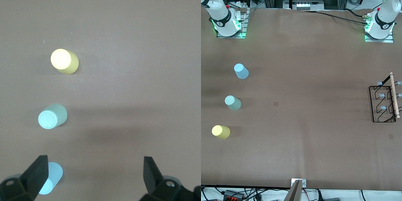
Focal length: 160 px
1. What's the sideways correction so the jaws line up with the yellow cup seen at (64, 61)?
10.6 cm left
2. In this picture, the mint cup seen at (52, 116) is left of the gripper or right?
Left
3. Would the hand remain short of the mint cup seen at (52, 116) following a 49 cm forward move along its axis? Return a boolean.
False
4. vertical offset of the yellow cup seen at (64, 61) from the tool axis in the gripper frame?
13.5 cm up
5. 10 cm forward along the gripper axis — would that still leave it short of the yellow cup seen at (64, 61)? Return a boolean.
True
